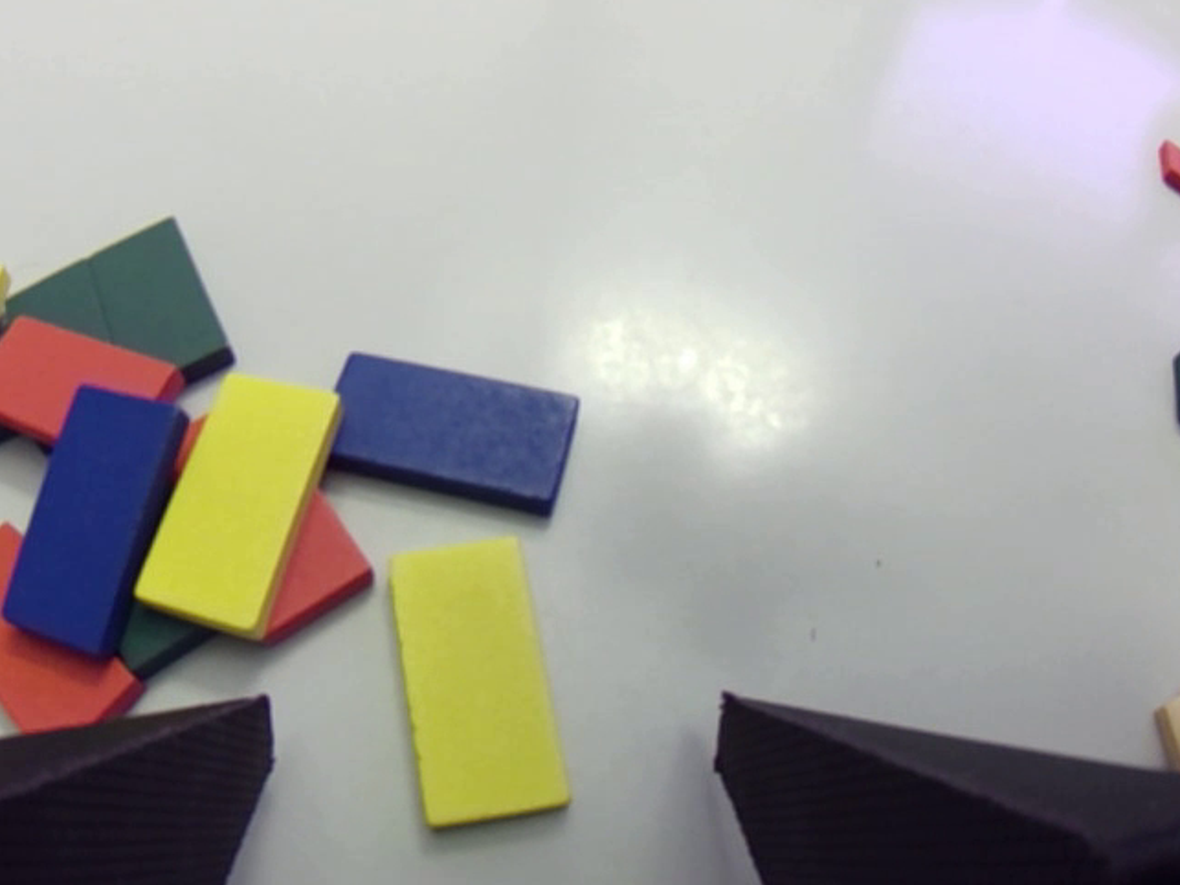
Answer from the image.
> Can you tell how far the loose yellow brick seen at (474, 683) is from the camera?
It's 12.0 centimeters away.
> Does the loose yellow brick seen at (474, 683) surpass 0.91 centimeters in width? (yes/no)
Yes
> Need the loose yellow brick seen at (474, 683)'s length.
Approximately 4.2 centimeters.
